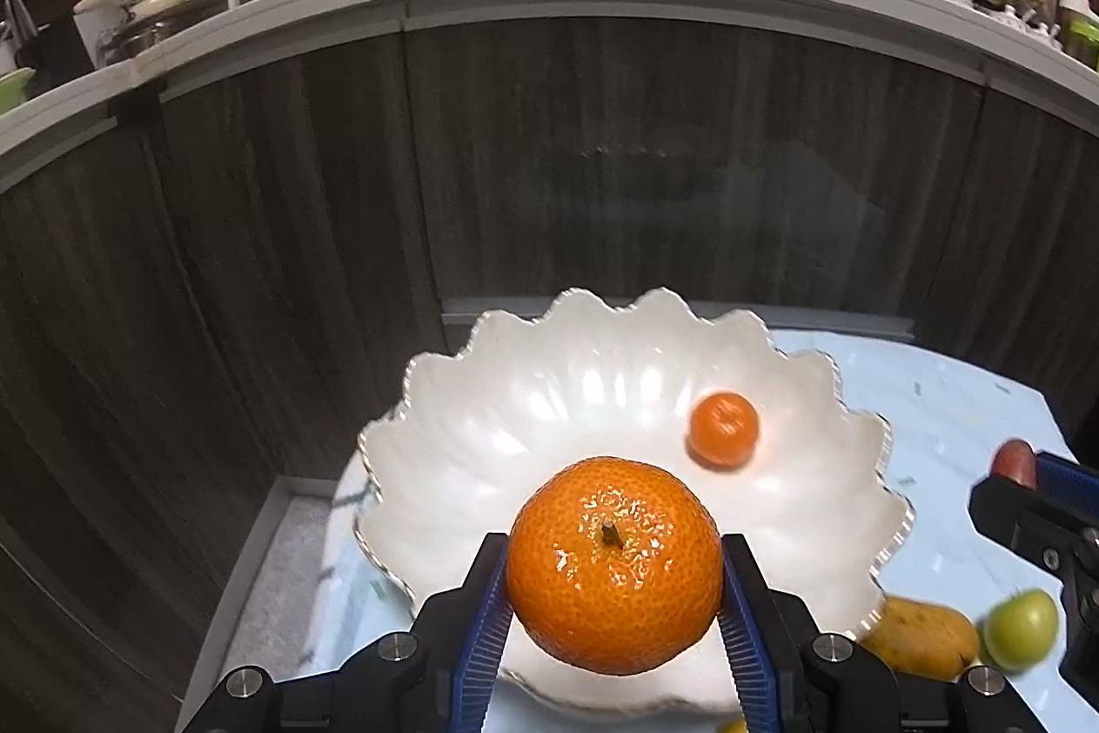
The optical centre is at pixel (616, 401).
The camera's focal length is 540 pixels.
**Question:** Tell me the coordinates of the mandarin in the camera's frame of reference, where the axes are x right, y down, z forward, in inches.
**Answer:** (2.6, 0.4, 12.4)

